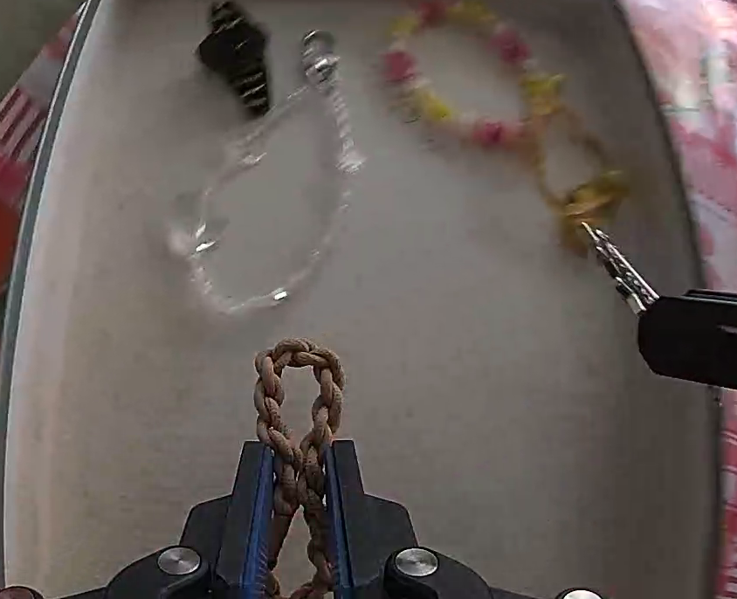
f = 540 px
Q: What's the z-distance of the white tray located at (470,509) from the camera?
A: 6.1 inches, roughly.
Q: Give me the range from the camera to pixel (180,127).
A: That's 6.8 inches.
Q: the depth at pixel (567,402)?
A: Its depth is about 6.7 inches.
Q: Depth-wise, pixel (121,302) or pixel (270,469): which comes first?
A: Pretty sure it's pixel (270,469).
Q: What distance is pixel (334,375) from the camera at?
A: It's 5.2 inches away.
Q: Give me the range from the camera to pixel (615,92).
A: Somewhere near 7.9 inches.
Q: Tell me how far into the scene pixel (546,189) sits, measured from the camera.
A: That's 7.5 inches.
